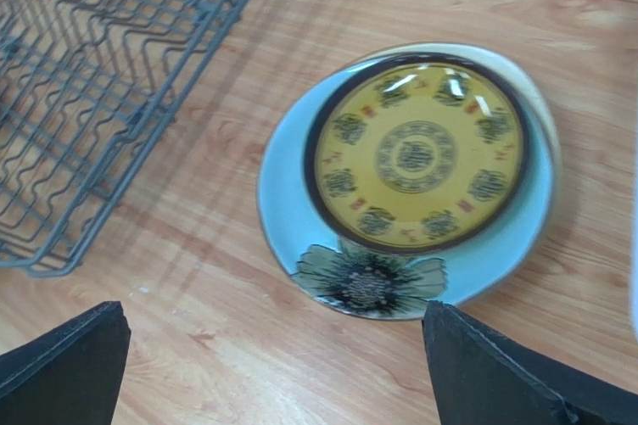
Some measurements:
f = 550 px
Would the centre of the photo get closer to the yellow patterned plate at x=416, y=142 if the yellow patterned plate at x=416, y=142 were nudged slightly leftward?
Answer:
Yes
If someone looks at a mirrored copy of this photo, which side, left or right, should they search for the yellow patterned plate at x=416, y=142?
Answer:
Left
